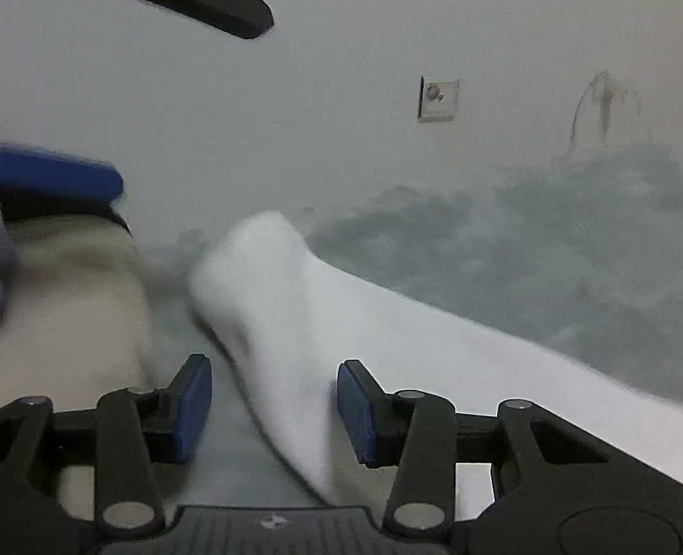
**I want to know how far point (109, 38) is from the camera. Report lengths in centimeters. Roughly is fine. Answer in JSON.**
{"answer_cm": 70}

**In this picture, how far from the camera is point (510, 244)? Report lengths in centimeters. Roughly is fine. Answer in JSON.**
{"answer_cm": 22}

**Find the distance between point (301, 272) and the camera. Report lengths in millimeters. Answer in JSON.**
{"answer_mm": 176}

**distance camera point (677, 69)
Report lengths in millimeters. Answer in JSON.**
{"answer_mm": 1204}

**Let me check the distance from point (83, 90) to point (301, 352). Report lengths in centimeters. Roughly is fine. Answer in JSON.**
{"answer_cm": 81}

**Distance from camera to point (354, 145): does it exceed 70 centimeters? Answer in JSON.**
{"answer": true}

